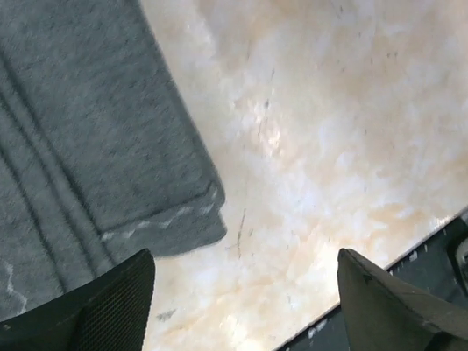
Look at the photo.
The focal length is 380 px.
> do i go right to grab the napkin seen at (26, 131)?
no
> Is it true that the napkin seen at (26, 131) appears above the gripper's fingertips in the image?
yes
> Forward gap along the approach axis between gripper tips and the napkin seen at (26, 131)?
5.8 centimeters
